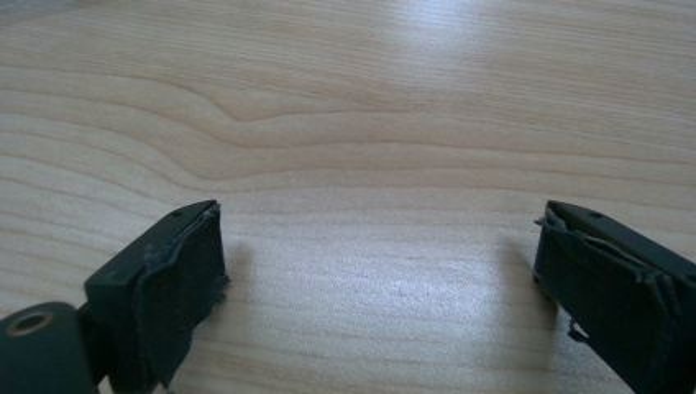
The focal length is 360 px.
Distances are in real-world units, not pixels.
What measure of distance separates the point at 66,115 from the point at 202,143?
56 mm

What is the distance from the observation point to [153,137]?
0.130 meters

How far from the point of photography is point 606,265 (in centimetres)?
6.7

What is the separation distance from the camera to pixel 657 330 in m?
0.058

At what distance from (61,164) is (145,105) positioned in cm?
3.5

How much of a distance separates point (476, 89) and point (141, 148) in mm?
128

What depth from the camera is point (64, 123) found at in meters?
0.133

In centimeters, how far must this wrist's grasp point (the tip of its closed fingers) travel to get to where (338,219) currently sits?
1.2

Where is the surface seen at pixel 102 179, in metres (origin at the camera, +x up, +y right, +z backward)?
(0.006, -0.085, -0.122)

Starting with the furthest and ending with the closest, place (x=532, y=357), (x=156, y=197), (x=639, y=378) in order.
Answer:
(x=156, y=197) > (x=532, y=357) > (x=639, y=378)

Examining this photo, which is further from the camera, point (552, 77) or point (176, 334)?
point (552, 77)

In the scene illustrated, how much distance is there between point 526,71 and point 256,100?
109 mm

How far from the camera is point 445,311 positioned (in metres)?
0.104

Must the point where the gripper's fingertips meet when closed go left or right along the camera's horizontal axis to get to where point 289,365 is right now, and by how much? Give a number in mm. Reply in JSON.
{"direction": "left", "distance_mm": 25}

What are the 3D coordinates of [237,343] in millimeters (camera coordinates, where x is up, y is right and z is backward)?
(-41, -30, -98)

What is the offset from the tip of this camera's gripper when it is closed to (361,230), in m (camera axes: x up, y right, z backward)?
(-0.004, -0.004, -0.002)

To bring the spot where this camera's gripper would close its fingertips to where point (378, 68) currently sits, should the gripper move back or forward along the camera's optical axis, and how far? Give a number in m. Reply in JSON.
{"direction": "forward", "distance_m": 0.033}

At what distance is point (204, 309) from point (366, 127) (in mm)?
83

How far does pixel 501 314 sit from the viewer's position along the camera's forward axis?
0.338 ft

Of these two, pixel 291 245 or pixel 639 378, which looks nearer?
pixel 639 378

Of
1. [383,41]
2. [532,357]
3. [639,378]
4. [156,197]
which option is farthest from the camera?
[383,41]

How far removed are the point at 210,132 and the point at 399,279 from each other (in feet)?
0.280

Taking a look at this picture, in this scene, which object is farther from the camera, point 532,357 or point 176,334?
point 532,357

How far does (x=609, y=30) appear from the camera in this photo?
15.6 cm

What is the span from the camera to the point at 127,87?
0.141 m

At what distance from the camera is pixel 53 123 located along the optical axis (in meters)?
0.133

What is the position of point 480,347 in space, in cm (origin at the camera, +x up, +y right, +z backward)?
(-4.2, 3.7, -9.9)
